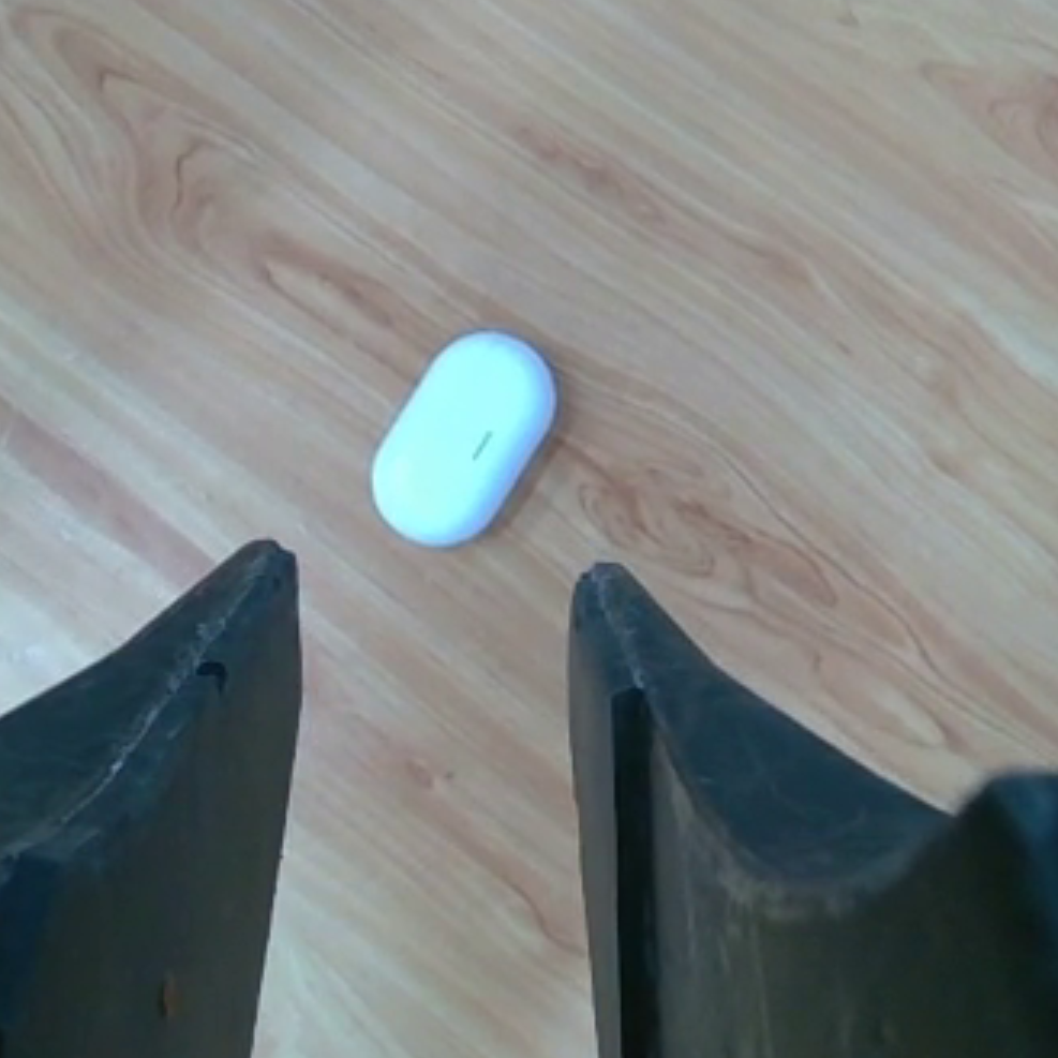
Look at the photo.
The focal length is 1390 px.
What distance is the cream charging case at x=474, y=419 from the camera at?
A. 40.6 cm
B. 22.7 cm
A.

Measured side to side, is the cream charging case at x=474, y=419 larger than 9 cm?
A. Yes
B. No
B.

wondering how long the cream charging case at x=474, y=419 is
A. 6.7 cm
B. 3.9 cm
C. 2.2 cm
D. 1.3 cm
A.

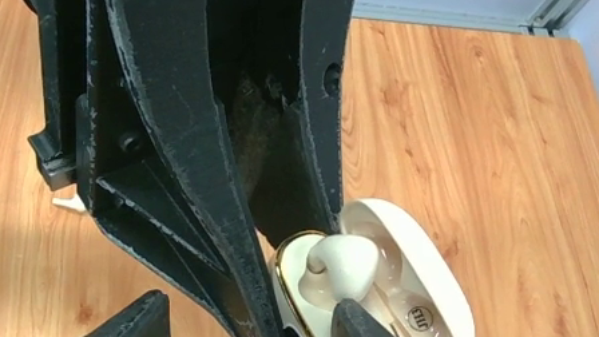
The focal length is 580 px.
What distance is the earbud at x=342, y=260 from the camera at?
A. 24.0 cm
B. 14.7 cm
B.

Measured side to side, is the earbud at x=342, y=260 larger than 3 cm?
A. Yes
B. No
B.

